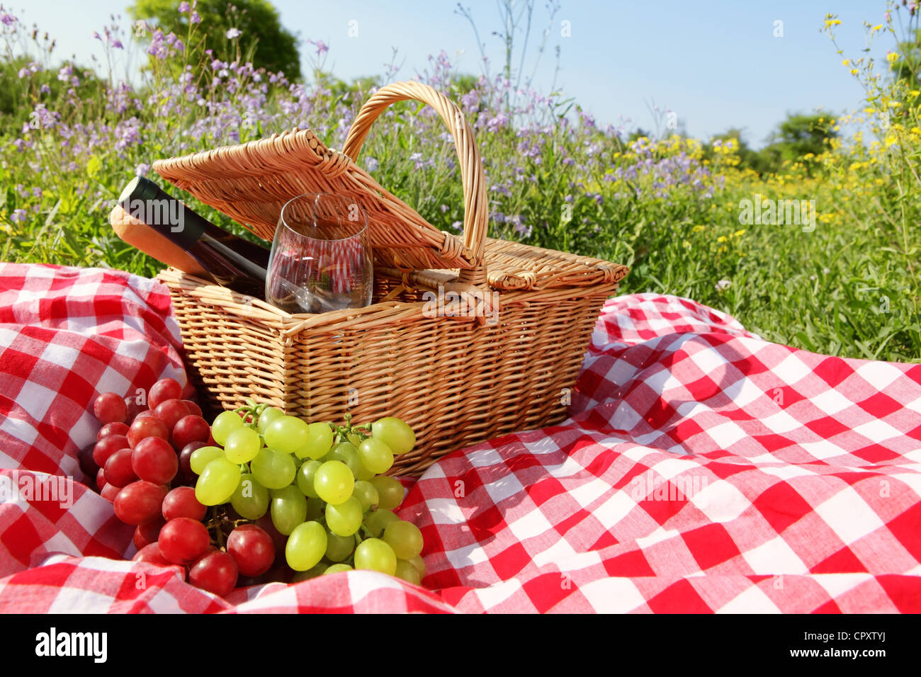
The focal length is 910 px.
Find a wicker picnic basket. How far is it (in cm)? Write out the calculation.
Position in the image: (399, 321)
Edges: (153, 167), (580, 362)
Size in pixels = sqrt((580 - 153)^2 + (362 - 167)^2) = 469 px
Physical size: about 42.2 cm
Depth = focal length * physical size / size in pixels = 910 * 42.2 / 469 = 81.9 cm
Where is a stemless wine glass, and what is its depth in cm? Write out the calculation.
Position in the image: (321, 256)
Edges: (310, 312), (331, 195)
Size in pixels = sqrt((331 - 310)^2 + (312 - 195)^2) = 119 px
Physical size: about 9.9 cm
Depth = focal length * physical size / size in pixels = 910 * 9.9 / 119 = 75.7 cm
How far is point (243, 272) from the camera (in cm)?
86.1
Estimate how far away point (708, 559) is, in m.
0.664
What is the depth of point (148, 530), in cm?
68.9
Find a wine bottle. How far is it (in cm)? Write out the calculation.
Position in the image: (199, 238)
Edges: (125, 186), (263, 284)
Size in pixels = sqrt((263 - 125)^2 + (284 - 186)^2) = 169 px
Physical size: about 15.5 cm
Depth = focal length * physical size / size in pixels = 910 * 15.5 / 169 = 83.5 cm
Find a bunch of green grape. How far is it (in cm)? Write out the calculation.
Position in the image: (315, 488)
Edges: (212, 435), (422, 542)
Size in pixels = sqrt((422 - 212)^2 + (542 - 435)^2) = 236 px
Physical size: about 17.6 cm
Depth = focal length * physical size / size in pixels = 910 * 17.6 / 236 = 67.9 cm
